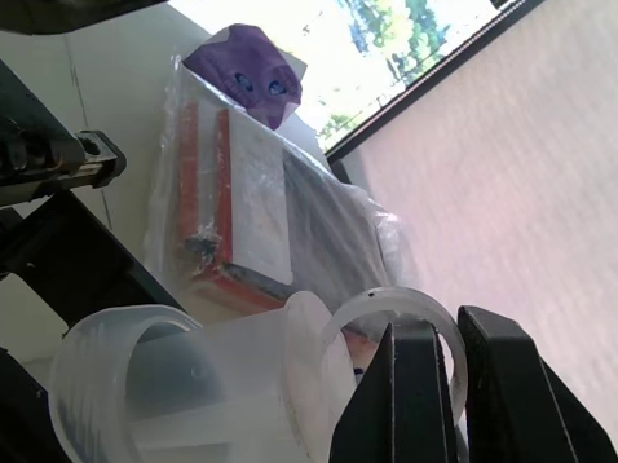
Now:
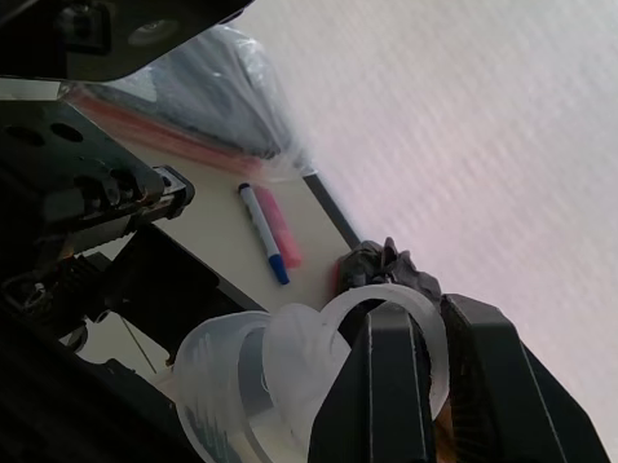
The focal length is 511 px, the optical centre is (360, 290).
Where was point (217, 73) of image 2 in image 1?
[355, 251]
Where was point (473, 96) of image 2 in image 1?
[613, 296]
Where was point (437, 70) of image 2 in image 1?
[573, 262]
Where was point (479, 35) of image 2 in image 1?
out of view
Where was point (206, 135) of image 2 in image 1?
hidden
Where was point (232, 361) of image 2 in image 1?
moved
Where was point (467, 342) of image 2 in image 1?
on the gripper
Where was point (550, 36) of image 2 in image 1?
out of view
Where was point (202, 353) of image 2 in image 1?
on the gripper
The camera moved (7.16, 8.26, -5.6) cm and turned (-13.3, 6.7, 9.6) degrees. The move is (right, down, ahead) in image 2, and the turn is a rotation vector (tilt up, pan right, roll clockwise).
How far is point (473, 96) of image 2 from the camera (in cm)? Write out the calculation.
Same point in image 1: (613, 296)
Lens distortion: small
Corrected for the turn = (613, 296) rotated by (13.3, -6.7, -9.6) degrees = (537, 141)
Parallax in x = 537 − 473 = 64 px
Pixels from centre = 537 − 360 = 177 px
Depth = (focal length × move right − pixels from centre × move ahead) / parallax = (511 × 7.16 − 177 × (-5.6)) / 64 = (3658.76 − (-991.2)) / 64 = 4649.96 / 64 = 72.7 cm
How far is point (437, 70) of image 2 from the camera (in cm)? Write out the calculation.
Same point in image 1: (573, 262)
Lens distortion: small
Corrected for the turn = (573, 262) rotated by (13.3, -6.7, -9.6) degrees = (497, 112)
Parallax in x = 497 − 437 = 60 px
Pixels from centre = 497 − 360 = 137 px
Depth = (focal length × move right − pixels from centre × move ahead) / parallax = (511 × 7.16 − 137 × (-5.6)) / 60 = (3658.76 − (-767.2)) / 60 = 4425.96 / 60 = 73.8 cm
